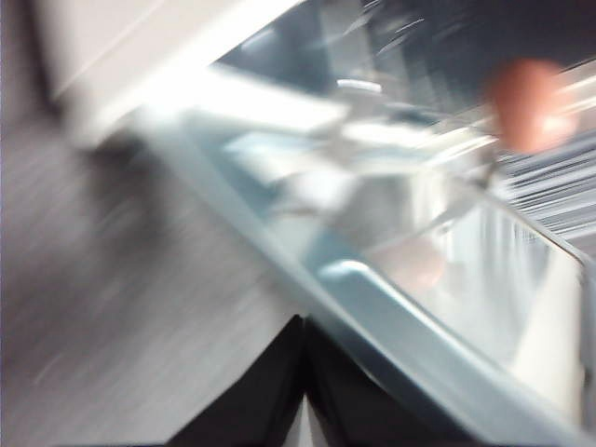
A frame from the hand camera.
| measured depth of pixel (34, 261) (cm) | 13.5 |
| measured depth of pixel (249, 293) (cm) | 20.8 |
| measured depth of pixel (156, 320) (cm) | 16.4 |
| measured depth of pixel (167, 24) (cm) | 9.1 |
| measured depth of pixel (194, 219) (cm) | 19.2 |
| measured depth of pixel (111, 111) (cm) | 11.6 |
| pixel (372, 346) camera depth (cm) | 10.5 |
